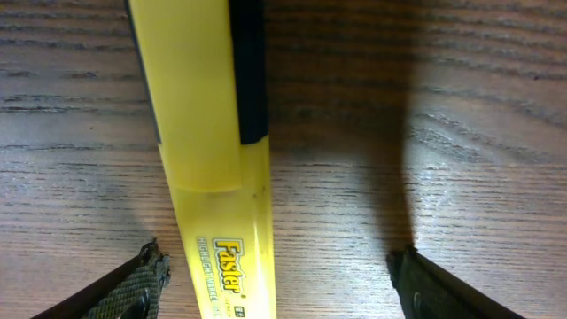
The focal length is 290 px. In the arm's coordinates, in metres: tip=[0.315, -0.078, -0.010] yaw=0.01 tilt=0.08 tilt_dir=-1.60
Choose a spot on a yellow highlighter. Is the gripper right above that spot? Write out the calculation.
Yellow highlighter: pixel (213, 133)
Going straight down, the gripper lands at: (280, 264)
Offset right in the picture ≈ -0.012 m
Offset up in the picture ≈ 0.054 m
Picture right, in the arm's axes = (cos(yaw), sin(yaw)) = (cos(0.01), sin(0.01)) = (1.000, 0.010)
Picture up, in the arm's axes = (-sin(yaw), cos(yaw)) = (-0.010, 1.000)
Move = offset right × picture right + offset up × picture up = -0.012 × (1.000, 0.010) + 0.054 × (-0.010, 1.000) = (-0.013, 0.054) m
Target = tip + move = (0.315, -0.078) + (-0.013, 0.054) = (0.302, -0.024) m
Length of the move = √((-0.013)² + 0.054²) = 0.056 m
Lined up (within 0.02 m)? 0.056 ≥ 0.02, so no
